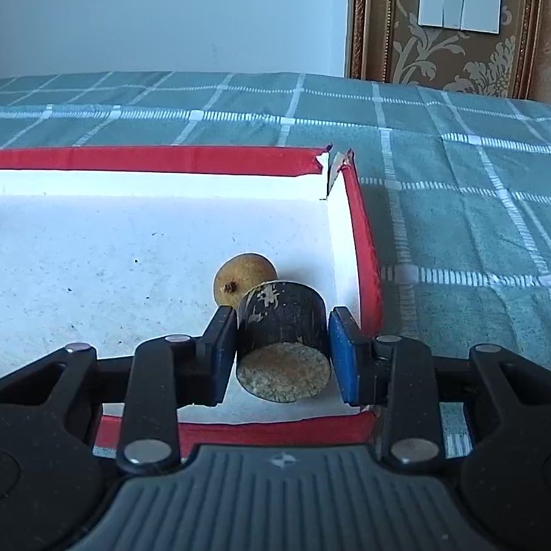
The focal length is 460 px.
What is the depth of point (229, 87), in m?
0.523
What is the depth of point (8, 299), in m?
0.207
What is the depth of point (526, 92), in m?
0.841
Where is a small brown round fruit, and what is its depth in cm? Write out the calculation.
Location: (245, 275)
Edges: (213, 297), (266, 258)
Span in the image = √((266 - 213)² + (297 - 258)²) = 66 px
Real span ≈ 3.0 cm
Distance from the camera = focal length × real span / span in the image = 460 × 3.0 / 66 = 20.9 cm
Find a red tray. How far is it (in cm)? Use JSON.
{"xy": [363, 242], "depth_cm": 21.2}
